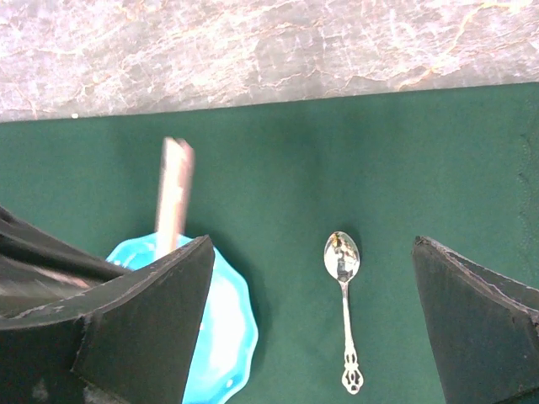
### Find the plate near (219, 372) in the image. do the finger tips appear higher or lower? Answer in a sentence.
In the image, the finger tips appear higher than the plate near (219, 372).

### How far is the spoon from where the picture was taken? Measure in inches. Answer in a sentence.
As far as I can tell, the spoon is 14 inches from the camera.

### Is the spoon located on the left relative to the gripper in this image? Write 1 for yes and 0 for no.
0

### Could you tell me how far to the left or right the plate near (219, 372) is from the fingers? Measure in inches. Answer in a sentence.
The side offset from the fingertips to the plate works out to 4 inches left.

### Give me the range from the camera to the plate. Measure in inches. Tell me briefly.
From the lens, the plate is about 15 inches away.

